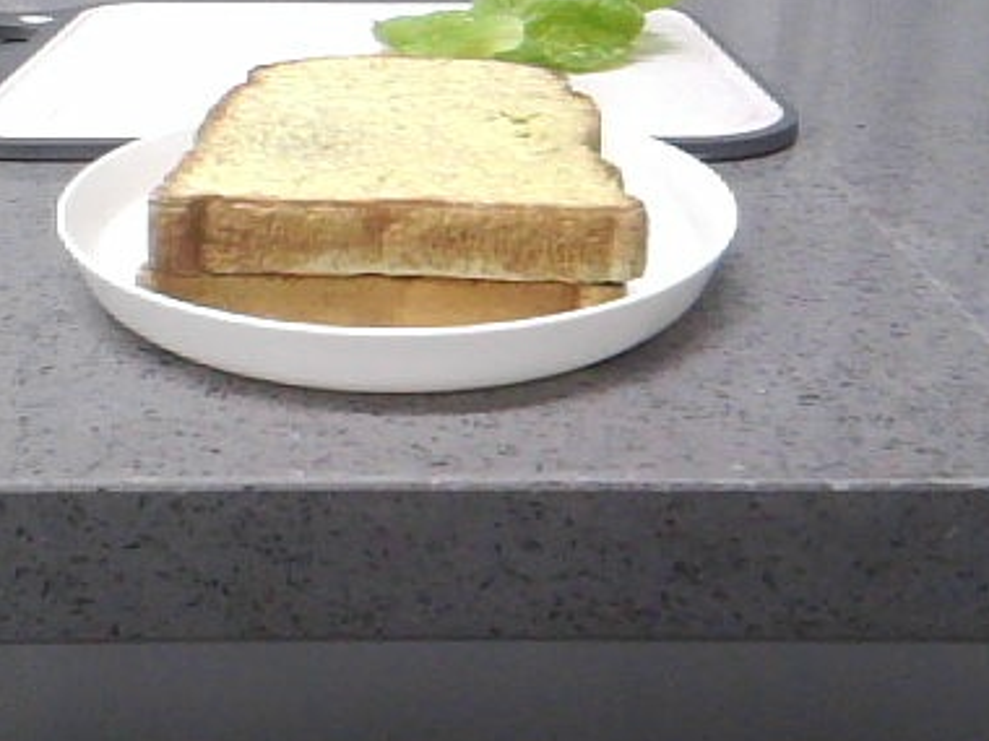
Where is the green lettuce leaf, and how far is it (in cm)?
(571, 24), 54.5 cm
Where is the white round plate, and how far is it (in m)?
(113, 204), 0.378 m
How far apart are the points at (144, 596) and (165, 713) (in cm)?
5.2
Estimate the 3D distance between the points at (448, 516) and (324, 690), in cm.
7.0
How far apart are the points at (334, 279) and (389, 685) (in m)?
0.097
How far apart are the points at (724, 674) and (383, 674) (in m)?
0.081
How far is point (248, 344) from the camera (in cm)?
28.0
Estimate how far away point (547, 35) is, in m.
0.548
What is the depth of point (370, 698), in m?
0.305
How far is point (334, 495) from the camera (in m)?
0.261
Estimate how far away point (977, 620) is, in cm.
27.2
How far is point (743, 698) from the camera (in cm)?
30.7
